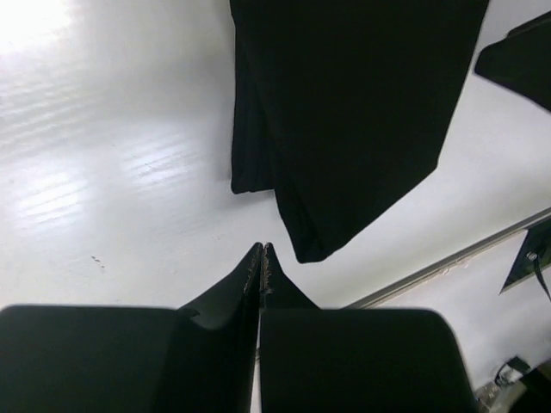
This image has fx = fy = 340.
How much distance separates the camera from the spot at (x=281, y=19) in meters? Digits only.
0.165
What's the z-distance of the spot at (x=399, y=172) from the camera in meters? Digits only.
0.251
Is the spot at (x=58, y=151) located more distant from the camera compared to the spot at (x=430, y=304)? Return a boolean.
False
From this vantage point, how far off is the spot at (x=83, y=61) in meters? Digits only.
0.155
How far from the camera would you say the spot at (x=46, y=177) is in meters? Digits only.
0.174
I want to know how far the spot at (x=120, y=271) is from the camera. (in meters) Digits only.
0.222
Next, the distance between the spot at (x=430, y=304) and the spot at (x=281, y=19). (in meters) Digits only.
0.376
